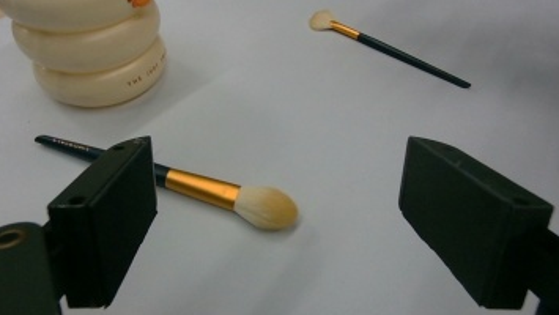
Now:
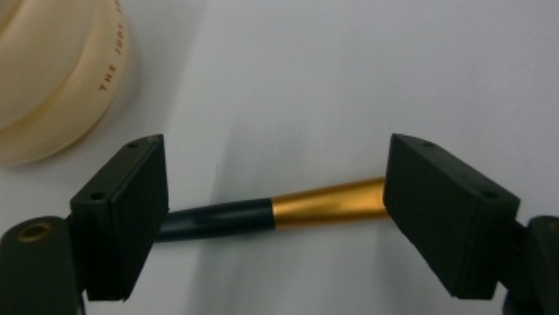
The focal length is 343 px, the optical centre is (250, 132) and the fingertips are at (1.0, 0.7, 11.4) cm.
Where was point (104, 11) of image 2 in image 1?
[152, 54]
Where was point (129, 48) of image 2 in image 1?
[158, 77]
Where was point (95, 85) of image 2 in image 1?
[125, 80]
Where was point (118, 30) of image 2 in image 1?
[154, 66]
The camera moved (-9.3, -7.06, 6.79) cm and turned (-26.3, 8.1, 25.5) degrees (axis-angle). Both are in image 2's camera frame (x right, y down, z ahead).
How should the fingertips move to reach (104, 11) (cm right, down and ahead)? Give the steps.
In image 1: (152, 54)
Lens distortion: small
Corrected for the turn = (152, 54) rotated by (26.3, -8.1, -25.5) degrees = (-3, -68)
Parallax in x = -3 - 104 = -107 px
Pixels from centre = -3 - 250 = -253 px
Depth = (focal length · move right - pixels from centre · move ahead) / parallax = (343 · (-9.3) - (-253) · 6.79) / (-107) = (-3189.9 - (-1717.87)) / (-107) = -1472.03 / (-107) = 13.8 cm
Right of the camera = (x - centre x) · depth / focal length = (104 - 250) · 13.8 / 343 = -5.9 cm
Down from the camera = (y - centre y) · depth / focal length = (11 - 132) · 13.8 / 343 = -4.9 cm
From the fingertips = (right, down, depth) - fingertips = (-5.9, -4.9, 13.8) - (1.0, 0.7, 11.4) = (-6.9, -5.6, 2.4) cm
If I closed now, would that point be between the fingertips? no
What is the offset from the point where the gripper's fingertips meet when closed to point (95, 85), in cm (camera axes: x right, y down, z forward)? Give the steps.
In image 1: (125, 80)
Lens distortion: small
Corrected for the turn = (125, 80) rotated by (26.3, -8.1, -25.5) degrees = (-11, -19)
Parallax in x = -11 - 95 = -106 px
Pixels from centre = -11 - 250 = -261 px
Depth = (focal length · move right - pixels from centre · move ahead) / parallax = (343 · (-9.3) - (-261) · 6.79) / (-106) = (-3189.9 - (-1772.19)) / (-106) = -1417.71 / (-106) = 13.4 cm
Right of the camera = (x - centre x) · depth / focal length = (95 - 250) · 13.4 / 343 = -6.1 cm
Down from the camera = (y - centre y) · depth / focal length = (85 - 132) · 13.4 / 343 = -1.8 cm
From the fingertips = (right, down, depth) - fingertips = (-6.1, -1.8, 13.4) - (1.0, 0.7, 11.4) = (-7.1, -2.5, 2.0) cm
If I closed now, would that point be between the fingertips? no
